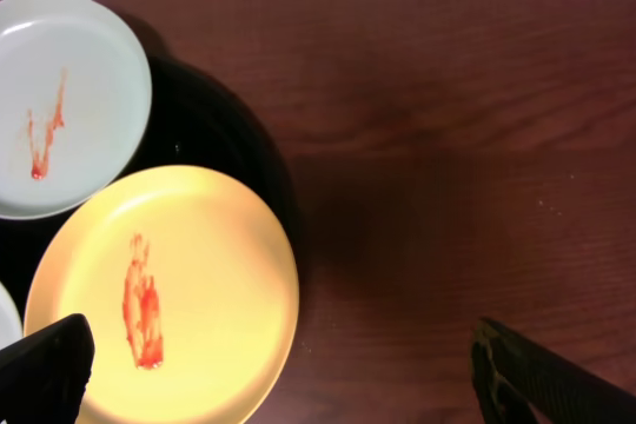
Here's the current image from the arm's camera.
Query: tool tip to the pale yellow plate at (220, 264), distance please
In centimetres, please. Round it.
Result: 17
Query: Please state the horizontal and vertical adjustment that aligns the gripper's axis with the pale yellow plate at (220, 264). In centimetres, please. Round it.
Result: 4 left, then 7 down
